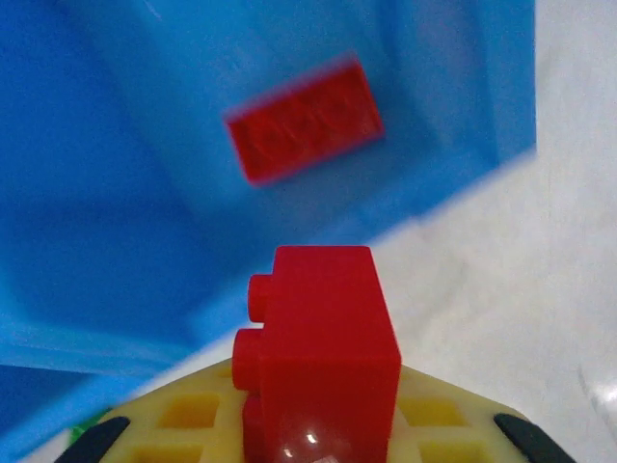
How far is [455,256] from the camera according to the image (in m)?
0.175

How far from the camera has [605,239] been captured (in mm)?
160

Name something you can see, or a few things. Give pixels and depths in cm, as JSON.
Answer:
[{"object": "red lego", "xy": [318, 357], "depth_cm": 5.0}]

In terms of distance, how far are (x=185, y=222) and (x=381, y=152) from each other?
0.330ft

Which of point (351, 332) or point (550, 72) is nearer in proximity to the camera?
point (351, 332)

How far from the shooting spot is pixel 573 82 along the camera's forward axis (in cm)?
15.7

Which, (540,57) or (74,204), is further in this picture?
(540,57)

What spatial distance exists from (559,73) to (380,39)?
0.252ft

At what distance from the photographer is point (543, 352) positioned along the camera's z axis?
6.70 inches

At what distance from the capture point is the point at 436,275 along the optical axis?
0.178 m

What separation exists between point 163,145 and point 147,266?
83mm

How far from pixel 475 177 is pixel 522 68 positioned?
32 millimetres

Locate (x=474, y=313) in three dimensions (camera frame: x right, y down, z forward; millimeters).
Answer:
(80, 37, 176)

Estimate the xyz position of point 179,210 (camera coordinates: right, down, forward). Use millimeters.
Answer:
(-62, -11, 189)

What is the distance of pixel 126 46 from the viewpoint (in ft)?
0.667

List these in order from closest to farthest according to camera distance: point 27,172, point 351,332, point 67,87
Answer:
point 351,332 < point 27,172 < point 67,87

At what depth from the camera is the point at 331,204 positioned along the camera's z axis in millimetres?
186

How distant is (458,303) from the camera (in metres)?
0.177
